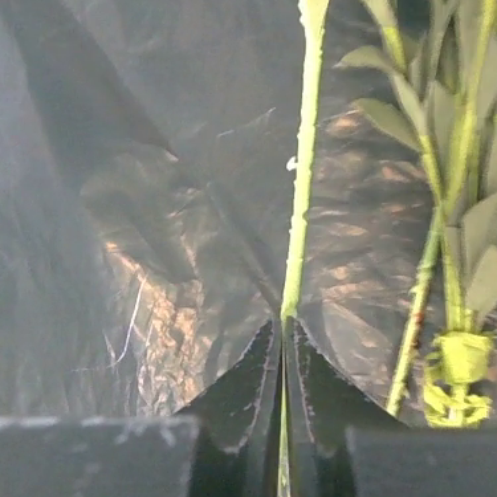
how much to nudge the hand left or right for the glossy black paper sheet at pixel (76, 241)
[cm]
10.8 cm left
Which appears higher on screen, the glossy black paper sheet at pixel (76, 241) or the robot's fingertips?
the glossy black paper sheet at pixel (76, 241)
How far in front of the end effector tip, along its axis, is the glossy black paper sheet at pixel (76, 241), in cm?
9.9 cm
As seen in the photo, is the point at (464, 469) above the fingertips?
no
